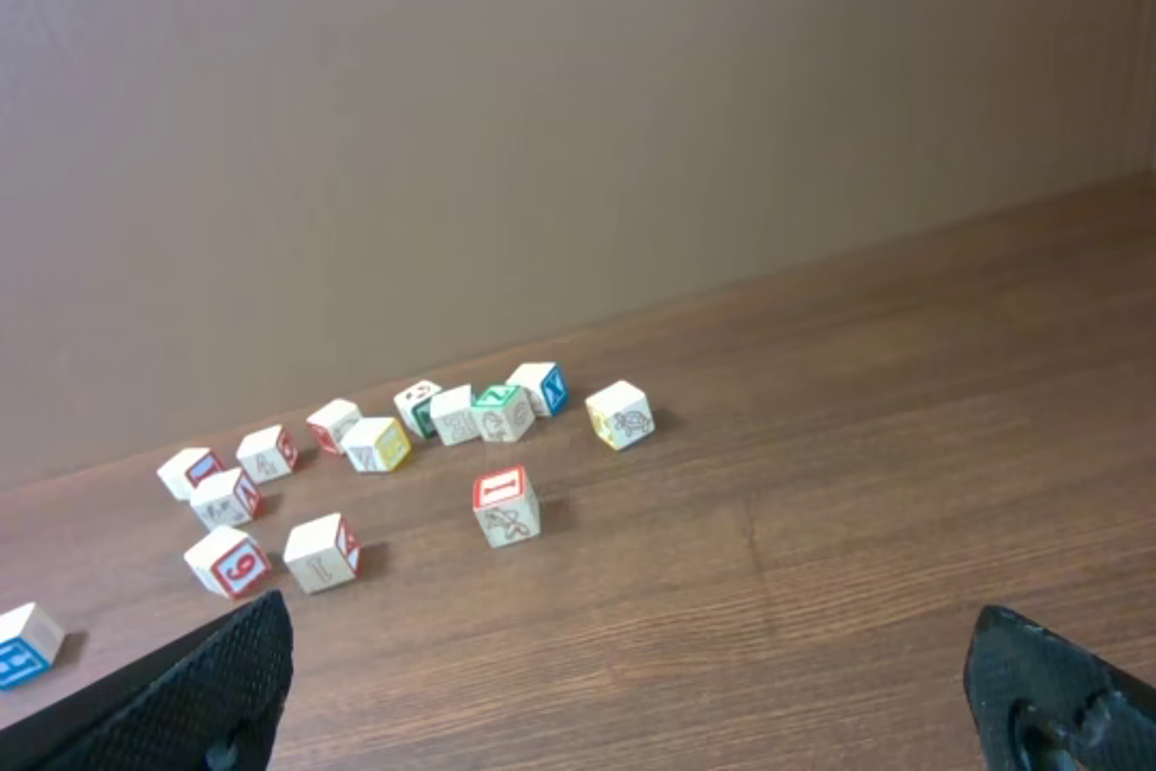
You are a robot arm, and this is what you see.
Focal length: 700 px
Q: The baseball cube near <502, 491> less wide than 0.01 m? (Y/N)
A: N
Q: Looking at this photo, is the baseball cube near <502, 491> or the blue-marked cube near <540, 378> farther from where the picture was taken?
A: The blue-marked cube
